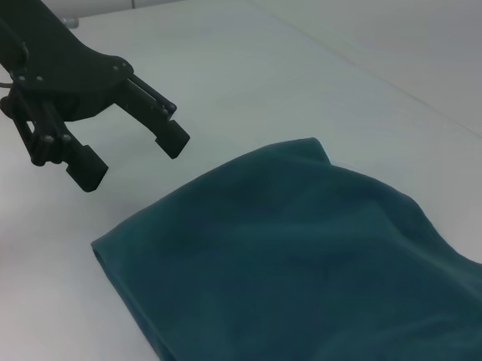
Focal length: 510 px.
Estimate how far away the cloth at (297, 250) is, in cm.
38.6
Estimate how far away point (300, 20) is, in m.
0.78
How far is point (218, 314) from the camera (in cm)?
34.3
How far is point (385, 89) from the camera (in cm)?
59.4
